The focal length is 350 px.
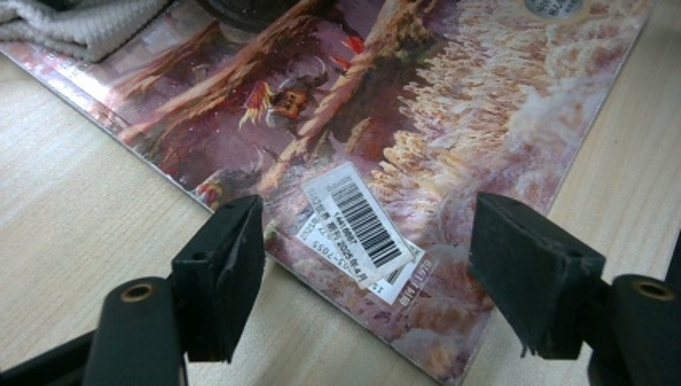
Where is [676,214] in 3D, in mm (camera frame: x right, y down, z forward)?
(114, 7, 117)

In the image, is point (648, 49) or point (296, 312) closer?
point (296, 312)

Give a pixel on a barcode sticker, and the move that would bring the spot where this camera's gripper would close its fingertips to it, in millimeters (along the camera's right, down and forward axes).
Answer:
(357, 234), offset (-4, 6, -3)

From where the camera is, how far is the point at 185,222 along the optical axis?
0.401 feet

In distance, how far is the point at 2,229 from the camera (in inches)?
4.87

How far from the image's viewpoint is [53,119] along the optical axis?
0.477 feet

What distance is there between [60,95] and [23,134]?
22 millimetres

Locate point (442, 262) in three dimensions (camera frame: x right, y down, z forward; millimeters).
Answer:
(31, 21, 106)

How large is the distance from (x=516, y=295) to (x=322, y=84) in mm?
101

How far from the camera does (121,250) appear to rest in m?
0.119

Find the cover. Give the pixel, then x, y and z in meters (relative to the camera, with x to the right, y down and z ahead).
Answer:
[450,105], at (0.041, -0.033, 0.132)

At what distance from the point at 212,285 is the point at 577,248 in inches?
2.56

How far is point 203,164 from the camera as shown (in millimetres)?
124

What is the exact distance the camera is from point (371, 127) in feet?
0.419

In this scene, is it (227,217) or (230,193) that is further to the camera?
(230,193)

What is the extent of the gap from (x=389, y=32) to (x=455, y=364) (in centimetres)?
12.9

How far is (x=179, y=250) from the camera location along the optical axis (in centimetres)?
11.7

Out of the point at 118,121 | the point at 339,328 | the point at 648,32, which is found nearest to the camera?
the point at 339,328

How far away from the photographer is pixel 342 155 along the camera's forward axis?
12.3 centimetres
